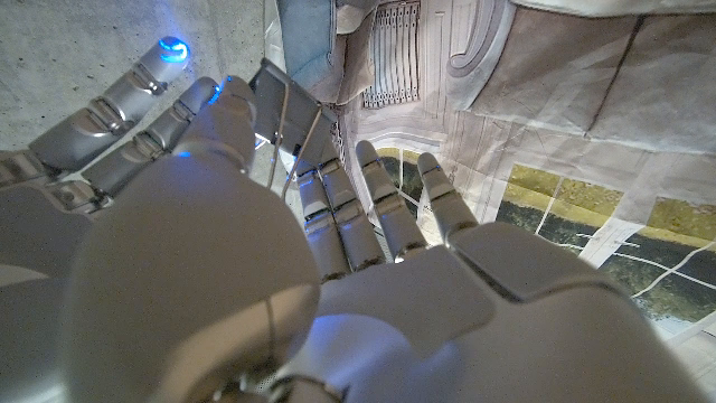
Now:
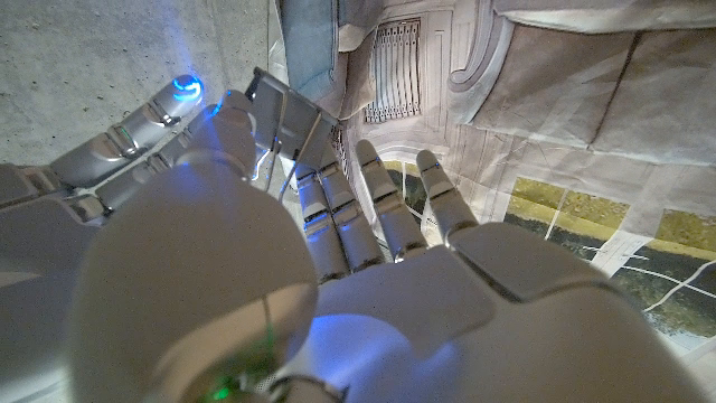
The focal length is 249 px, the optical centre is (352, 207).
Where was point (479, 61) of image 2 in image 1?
[479, 44]
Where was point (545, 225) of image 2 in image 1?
[540, 212]
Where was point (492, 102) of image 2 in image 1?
[491, 88]
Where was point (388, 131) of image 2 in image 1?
[387, 117]
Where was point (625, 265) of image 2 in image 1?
[616, 252]
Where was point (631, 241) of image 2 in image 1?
[623, 228]
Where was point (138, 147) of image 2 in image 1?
[124, 119]
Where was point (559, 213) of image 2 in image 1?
[555, 200]
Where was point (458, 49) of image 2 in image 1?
[458, 32]
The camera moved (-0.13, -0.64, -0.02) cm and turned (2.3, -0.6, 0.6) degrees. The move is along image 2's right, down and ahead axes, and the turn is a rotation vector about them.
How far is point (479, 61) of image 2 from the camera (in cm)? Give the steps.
Same point in image 1: (479, 44)
Lens distortion: small, but non-square pixels can throw off triangulation
Depth by eye ≈ 45.9 cm
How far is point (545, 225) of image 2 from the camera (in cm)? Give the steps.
Same point in image 1: (540, 212)
Lens distortion: small
Without the rotation = (540, 212) rotated by (-2.3, 0.6, -0.6) degrees = (545, 220)
Shift in y = 220 - 225 = -5 px, too small to triangulate
Depth by eye ≈ 45.7 cm
